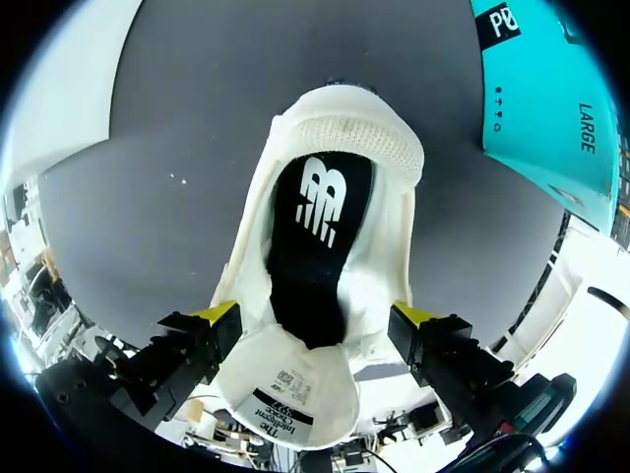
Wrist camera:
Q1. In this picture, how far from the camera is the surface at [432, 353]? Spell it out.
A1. Six centimetres.

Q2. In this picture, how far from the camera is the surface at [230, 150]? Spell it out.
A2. Fifteen centimetres.

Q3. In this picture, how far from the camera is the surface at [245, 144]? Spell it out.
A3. Fifteen centimetres.

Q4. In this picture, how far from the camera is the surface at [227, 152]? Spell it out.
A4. Fifteen centimetres.

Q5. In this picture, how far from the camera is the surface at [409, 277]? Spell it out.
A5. Twenty-one centimetres.

